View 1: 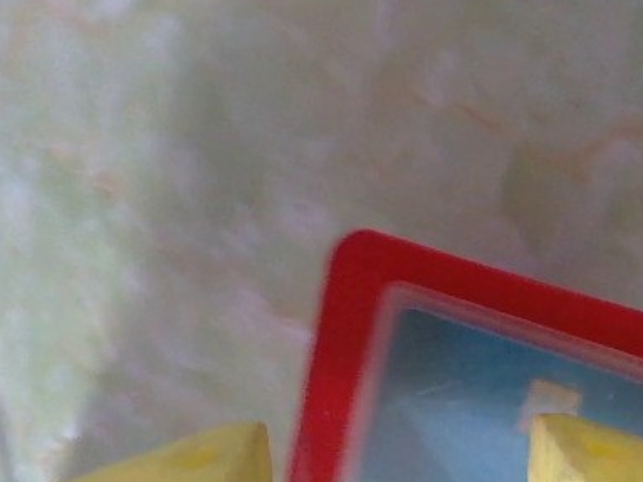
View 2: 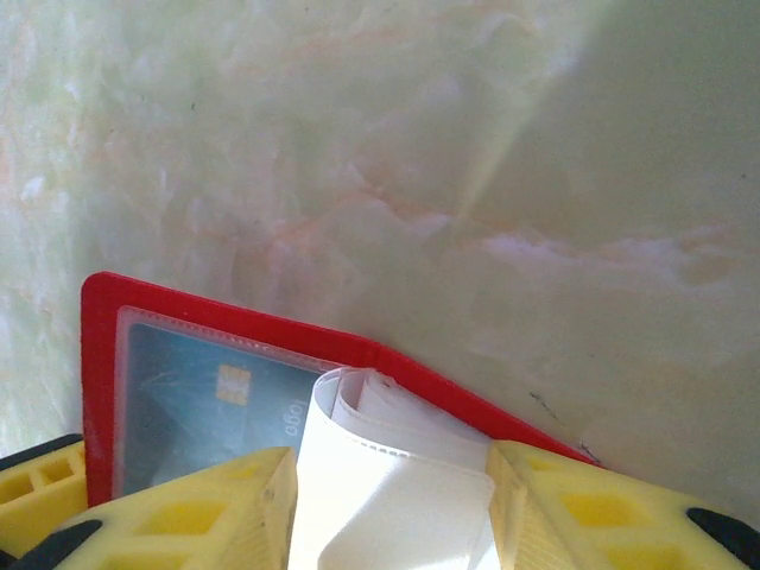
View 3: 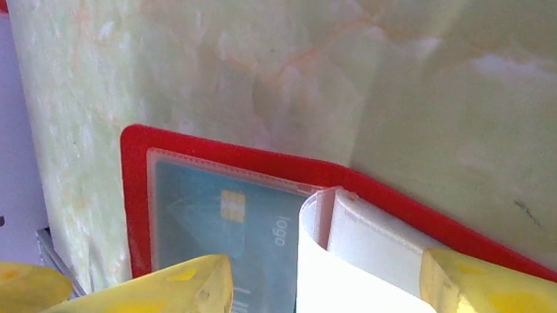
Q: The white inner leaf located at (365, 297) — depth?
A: ~0.101 metres
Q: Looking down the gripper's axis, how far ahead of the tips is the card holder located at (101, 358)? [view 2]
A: ~0.039 metres
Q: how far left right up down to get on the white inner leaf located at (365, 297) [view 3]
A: Right 0.011 metres and down 0.013 metres
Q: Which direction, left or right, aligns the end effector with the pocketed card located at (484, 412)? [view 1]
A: Right
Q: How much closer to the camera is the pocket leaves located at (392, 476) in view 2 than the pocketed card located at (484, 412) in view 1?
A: 0.025 metres
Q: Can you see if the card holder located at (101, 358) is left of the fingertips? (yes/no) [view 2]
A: Yes
